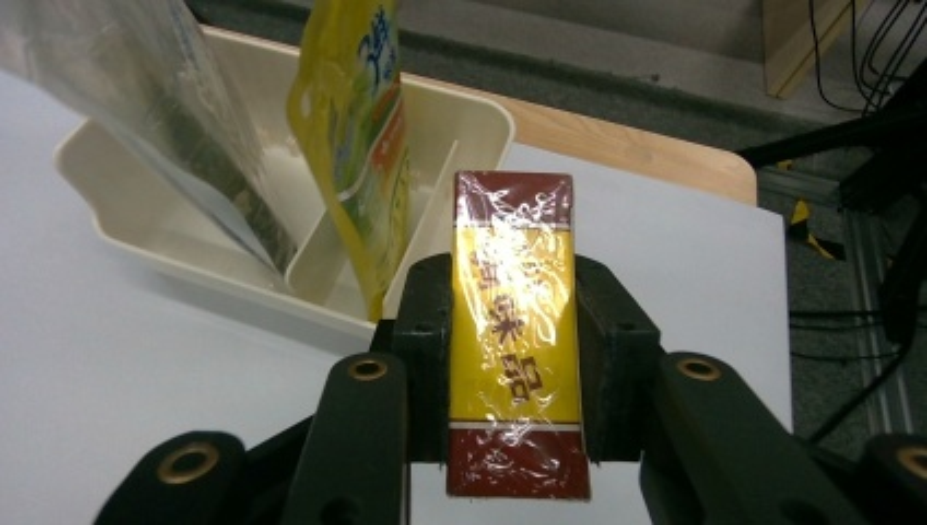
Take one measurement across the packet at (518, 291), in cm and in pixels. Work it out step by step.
Physical span ~ 6.2 cm
Opposite edges: (518, 173), (518, 495)
Apparent span = 495 - 173 = 322 px
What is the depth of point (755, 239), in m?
0.353
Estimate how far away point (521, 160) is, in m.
0.380
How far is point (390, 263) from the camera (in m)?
0.255
